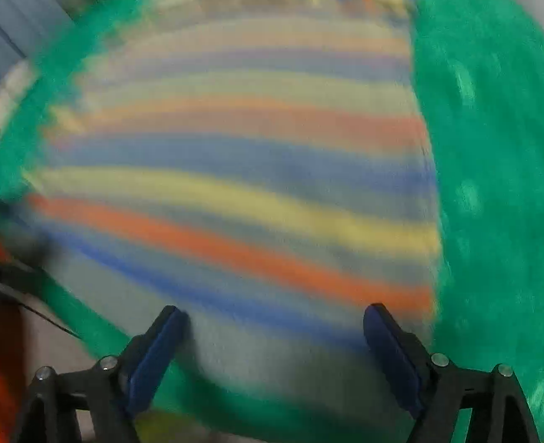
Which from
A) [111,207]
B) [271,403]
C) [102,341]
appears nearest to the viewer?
[271,403]

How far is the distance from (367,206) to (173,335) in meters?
0.10

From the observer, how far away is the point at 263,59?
0.16m

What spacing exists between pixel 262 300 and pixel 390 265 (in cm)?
5.5

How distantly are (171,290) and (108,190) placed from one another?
8.5 centimetres

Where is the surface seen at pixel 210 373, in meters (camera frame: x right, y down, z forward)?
(-0.027, 0.065, 0.096)

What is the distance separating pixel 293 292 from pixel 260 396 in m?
0.05

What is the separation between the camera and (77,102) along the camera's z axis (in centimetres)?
21.2

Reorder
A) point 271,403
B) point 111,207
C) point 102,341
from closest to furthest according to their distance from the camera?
point 271,403
point 102,341
point 111,207

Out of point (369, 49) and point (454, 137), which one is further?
point (369, 49)

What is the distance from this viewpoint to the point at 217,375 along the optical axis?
0.314 ft

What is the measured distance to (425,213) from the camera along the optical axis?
101 mm

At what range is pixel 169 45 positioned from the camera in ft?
0.65

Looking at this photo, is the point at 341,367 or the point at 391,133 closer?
the point at 341,367

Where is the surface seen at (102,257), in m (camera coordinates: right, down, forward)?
(-0.099, 0.019, 0.128)

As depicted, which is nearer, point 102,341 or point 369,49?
point 102,341

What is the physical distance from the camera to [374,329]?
86 mm

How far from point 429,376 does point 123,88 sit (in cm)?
28.1

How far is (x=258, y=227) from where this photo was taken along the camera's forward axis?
115 millimetres

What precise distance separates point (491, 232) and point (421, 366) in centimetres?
7.4

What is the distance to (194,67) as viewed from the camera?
170 mm

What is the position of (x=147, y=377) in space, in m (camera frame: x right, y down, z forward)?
(-0.041, 0.050, 0.067)

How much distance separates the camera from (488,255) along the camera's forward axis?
0.09m
